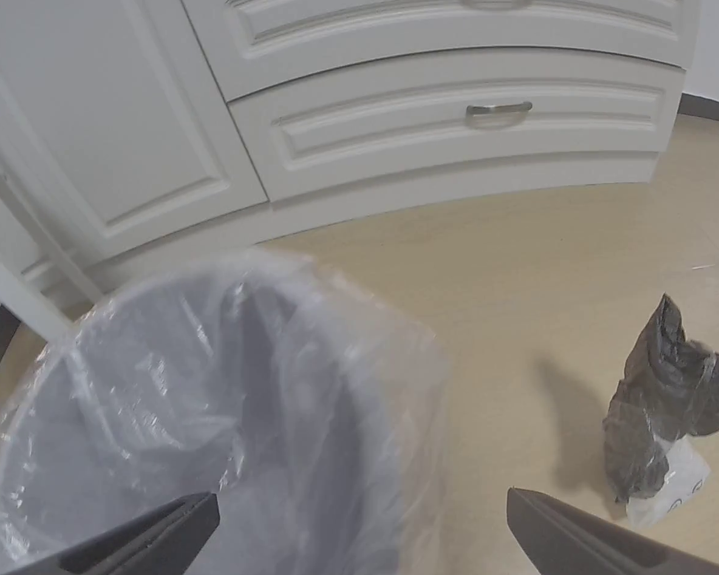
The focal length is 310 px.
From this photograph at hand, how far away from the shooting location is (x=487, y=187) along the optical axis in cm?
56.7

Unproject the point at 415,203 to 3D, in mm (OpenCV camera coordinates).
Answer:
(105, -158, 587)

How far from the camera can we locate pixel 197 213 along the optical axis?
544mm

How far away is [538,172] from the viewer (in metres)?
0.54

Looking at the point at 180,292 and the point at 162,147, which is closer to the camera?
the point at 180,292

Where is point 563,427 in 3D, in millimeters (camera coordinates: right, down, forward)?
(217, 139, 274)

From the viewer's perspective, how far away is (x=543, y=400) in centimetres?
30.0

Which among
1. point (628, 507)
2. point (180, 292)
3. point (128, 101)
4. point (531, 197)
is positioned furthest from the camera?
point (531, 197)

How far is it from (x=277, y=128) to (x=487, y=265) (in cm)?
37.9

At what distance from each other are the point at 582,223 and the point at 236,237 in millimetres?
637

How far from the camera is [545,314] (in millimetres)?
376

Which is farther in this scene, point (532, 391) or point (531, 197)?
point (531, 197)

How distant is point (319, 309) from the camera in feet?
0.39

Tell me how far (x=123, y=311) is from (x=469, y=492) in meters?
0.32

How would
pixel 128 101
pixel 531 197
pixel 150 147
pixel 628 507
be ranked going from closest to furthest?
1. pixel 628 507
2. pixel 128 101
3. pixel 150 147
4. pixel 531 197

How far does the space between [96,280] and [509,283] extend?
85.8 centimetres

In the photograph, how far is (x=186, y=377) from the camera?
15.6cm

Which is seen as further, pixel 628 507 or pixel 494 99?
pixel 494 99

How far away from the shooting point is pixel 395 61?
404 millimetres

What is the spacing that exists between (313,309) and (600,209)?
0.63 m

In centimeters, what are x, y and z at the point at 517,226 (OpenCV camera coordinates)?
(26.6, -11.0, 50.6)

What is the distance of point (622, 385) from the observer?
7.99 inches
